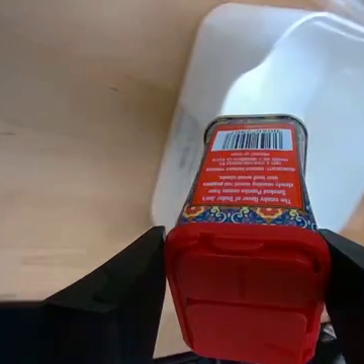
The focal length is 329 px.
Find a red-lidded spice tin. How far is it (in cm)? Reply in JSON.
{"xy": [245, 191], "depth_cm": 9.8}
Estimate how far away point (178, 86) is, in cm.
22.2
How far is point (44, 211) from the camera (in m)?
0.231
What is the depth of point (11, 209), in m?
0.219
